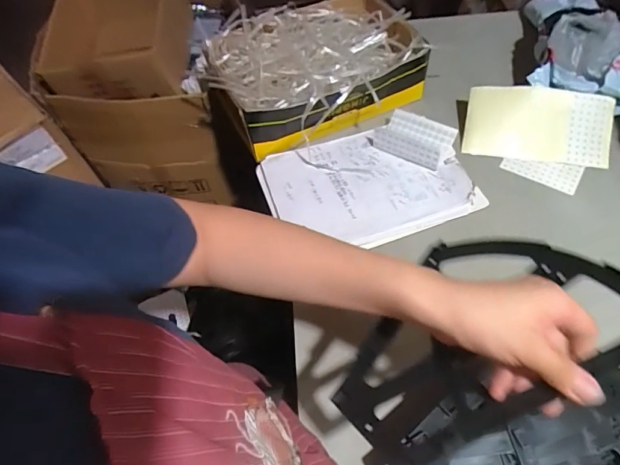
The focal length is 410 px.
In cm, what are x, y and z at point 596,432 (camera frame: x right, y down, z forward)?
(29.9, 20.7, 38.8)

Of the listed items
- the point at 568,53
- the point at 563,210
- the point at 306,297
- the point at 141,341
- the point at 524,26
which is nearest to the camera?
the point at 141,341

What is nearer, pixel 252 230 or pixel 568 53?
pixel 252 230

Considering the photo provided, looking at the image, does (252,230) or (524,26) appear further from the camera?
(524,26)

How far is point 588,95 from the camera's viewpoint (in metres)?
0.681

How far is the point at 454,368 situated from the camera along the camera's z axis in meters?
0.333

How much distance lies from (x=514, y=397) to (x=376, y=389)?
11.3cm

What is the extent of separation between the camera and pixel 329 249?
13.58 inches

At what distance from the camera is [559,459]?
37.9 centimetres

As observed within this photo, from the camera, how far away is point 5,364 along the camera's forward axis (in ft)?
0.562

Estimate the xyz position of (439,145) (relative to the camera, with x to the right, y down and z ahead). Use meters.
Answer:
(0.225, -0.148, 0.700)

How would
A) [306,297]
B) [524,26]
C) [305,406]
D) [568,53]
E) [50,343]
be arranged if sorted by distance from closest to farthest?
[50,343] < [306,297] < [305,406] < [568,53] < [524,26]

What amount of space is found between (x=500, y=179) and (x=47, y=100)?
2.913 ft

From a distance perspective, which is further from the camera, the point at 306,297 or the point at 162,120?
the point at 162,120

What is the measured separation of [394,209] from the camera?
0.646m

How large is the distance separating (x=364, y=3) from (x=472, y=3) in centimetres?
83.6

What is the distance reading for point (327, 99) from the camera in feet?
2.211

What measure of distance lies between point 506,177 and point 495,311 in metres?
0.467

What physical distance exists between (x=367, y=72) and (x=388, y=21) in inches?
5.58

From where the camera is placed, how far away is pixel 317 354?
0.531 metres

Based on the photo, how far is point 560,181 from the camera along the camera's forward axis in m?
0.657

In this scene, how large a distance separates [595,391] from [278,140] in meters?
0.581

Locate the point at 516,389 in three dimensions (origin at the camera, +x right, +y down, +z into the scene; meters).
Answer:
(0.162, 0.123, 0.300)
